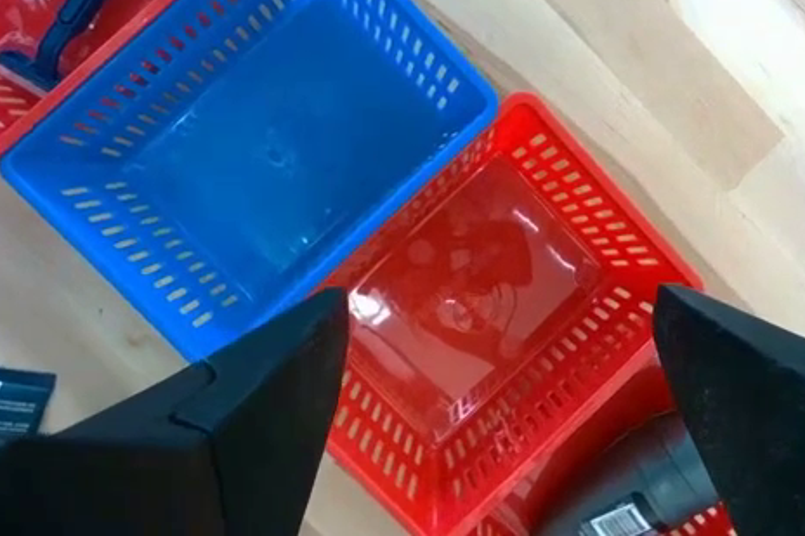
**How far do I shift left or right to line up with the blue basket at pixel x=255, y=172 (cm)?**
From here, 10.7 cm left.

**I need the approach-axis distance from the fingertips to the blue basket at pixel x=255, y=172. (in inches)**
Roughly 6.3 in.

